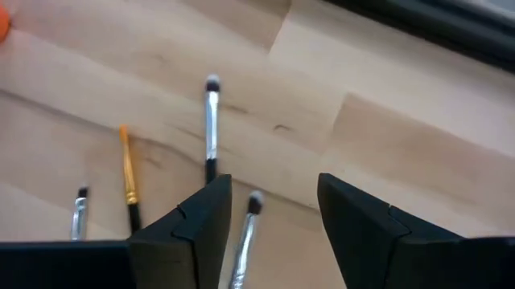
is the gripper right of the brush seen at (256, 200)
Answer in JSON.
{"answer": true}

How far from the camera would you say the brush seen at (256, 200) is (inches)? Answer in JSON.
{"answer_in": 6.0}

Gripper-frame vertical error to the brush seen at (256, 200) (inches)? Answer in JSON. Count down as positive.
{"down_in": 1.2}

